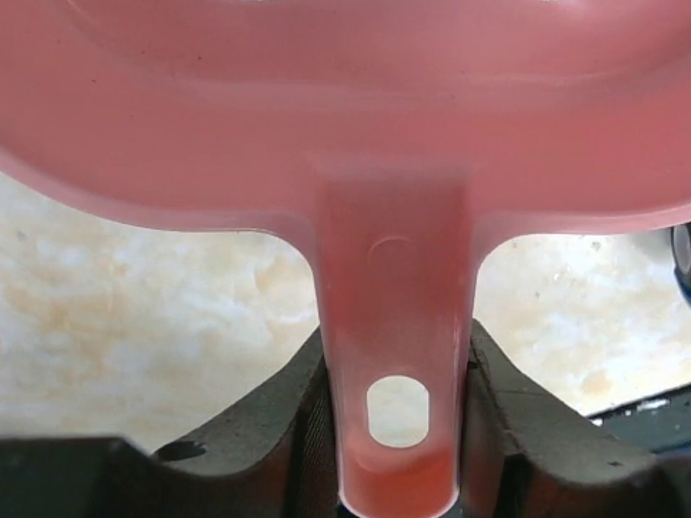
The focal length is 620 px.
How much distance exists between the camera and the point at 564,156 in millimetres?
100

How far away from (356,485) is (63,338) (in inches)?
6.45

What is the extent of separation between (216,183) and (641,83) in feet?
0.246

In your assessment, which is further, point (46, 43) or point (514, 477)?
point (46, 43)

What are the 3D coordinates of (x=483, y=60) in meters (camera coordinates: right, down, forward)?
(0.025, -0.035, 0.108)

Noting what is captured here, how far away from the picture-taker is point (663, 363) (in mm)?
245

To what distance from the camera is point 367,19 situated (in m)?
0.107

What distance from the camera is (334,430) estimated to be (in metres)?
0.102

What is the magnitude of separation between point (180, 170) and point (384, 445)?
6.5cm

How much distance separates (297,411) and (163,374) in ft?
0.626

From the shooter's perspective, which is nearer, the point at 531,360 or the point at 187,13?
the point at 187,13

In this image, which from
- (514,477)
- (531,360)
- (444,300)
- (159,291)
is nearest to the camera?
(514,477)

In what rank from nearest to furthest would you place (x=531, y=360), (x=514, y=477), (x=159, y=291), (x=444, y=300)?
(x=514, y=477) < (x=444, y=300) < (x=159, y=291) < (x=531, y=360)

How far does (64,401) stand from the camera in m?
0.292

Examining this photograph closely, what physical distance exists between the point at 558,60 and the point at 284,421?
7.7cm

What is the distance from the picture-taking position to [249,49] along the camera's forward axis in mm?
111

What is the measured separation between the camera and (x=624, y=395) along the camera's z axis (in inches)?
10.68

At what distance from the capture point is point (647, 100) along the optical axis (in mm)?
101

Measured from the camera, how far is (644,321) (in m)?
0.219

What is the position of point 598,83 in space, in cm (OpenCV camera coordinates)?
(4.5, -3.1, 10.6)

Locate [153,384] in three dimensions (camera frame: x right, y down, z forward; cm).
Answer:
(-8.2, 5.4, 27.5)

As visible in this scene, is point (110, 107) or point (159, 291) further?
point (159, 291)

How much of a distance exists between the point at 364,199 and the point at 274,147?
0.019 meters
